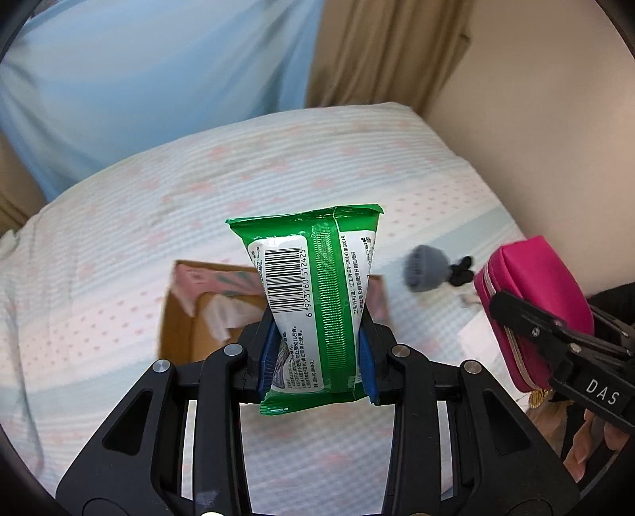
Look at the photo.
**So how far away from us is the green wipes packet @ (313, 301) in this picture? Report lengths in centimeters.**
10.0 centimeters.

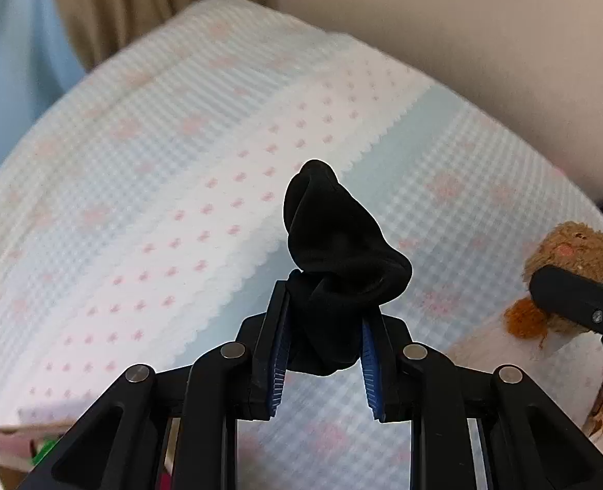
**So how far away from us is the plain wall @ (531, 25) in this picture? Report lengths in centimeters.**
35.7 centimeters.

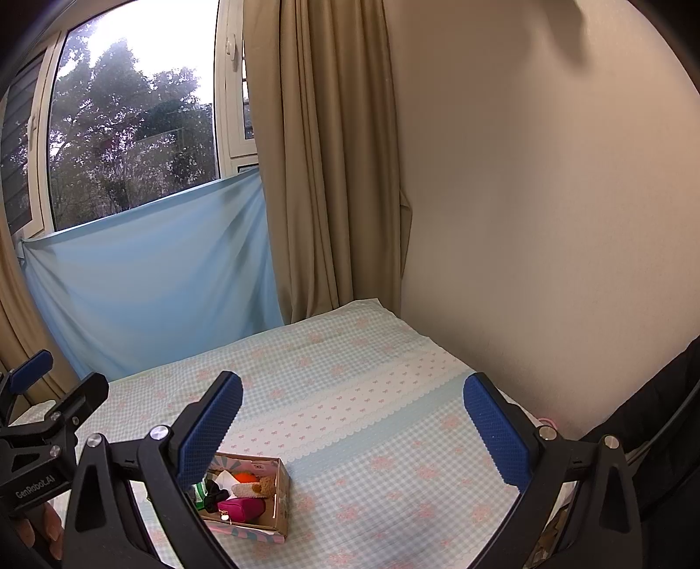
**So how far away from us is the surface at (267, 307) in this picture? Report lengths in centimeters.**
122.8 centimeters.

